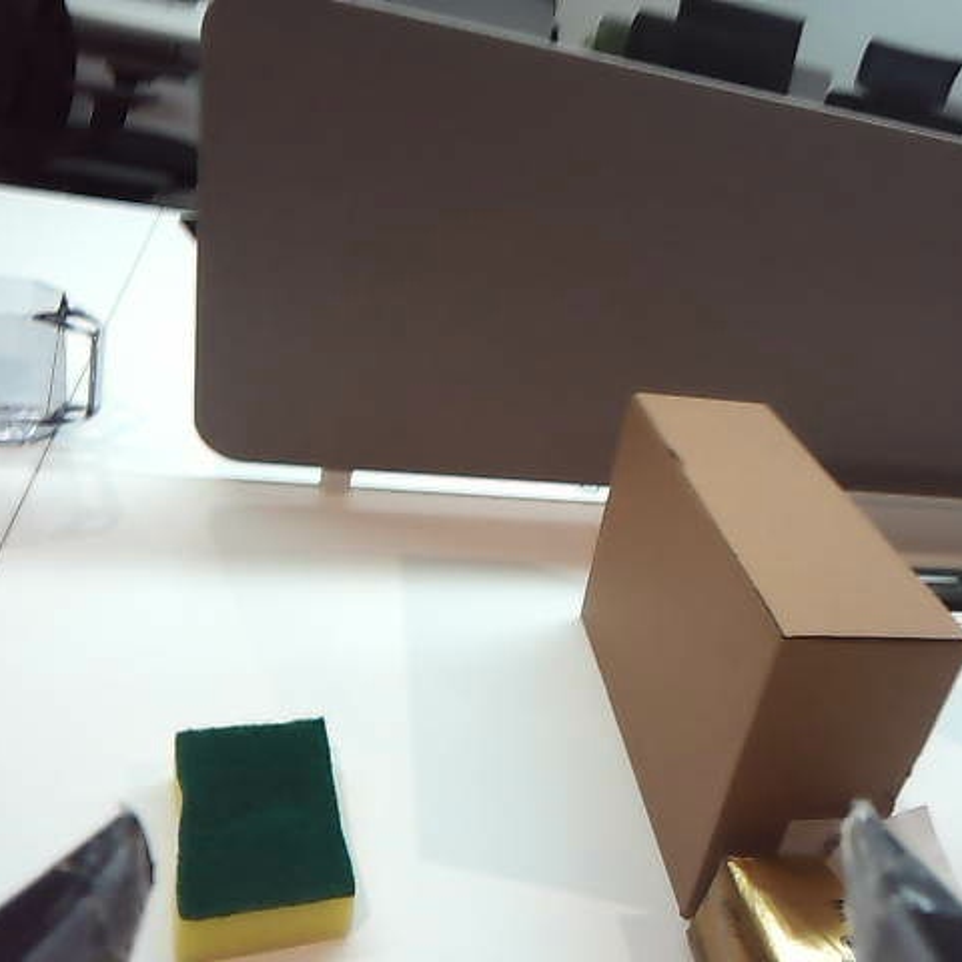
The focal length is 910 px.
Hand placement for shoving the sponge toward the gripper: left or right side of it, from the camera's view?
A. left
B. right
Answer:
A
Pulling the sponge toward the side edge of the photo it's farthest from: right or left?
A. left
B. right
Answer:
B
